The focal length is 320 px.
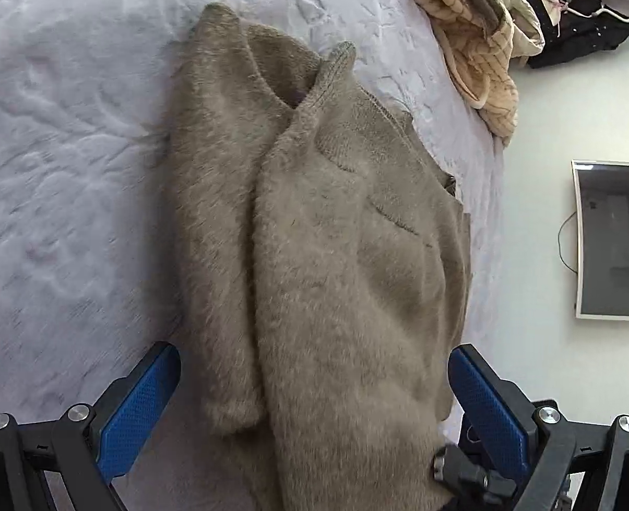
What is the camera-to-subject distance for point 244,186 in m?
0.121

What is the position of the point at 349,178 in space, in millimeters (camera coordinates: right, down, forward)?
(20, -43, 175)

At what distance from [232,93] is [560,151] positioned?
170.1 centimetres

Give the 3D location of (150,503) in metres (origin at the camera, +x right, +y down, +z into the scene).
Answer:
(-0.072, 0.110, 0.097)

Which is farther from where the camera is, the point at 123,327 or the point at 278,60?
the point at 278,60

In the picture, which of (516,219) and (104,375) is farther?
(516,219)

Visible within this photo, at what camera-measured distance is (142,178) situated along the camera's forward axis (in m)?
0.105

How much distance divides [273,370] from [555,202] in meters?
1.609

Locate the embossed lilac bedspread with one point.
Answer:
(27, 146)

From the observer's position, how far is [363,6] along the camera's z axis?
0.690ft

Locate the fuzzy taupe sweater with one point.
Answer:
(351,272)

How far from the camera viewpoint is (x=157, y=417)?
8.6 cm

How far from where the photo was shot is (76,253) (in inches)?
3.40

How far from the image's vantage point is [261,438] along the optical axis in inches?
3.87

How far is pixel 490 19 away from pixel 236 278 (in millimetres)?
463

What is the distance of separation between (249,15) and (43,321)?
0.528 ft

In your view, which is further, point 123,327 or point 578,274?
point 578,274

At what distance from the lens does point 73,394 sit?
3.21 inches

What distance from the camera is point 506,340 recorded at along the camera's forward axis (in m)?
1.238
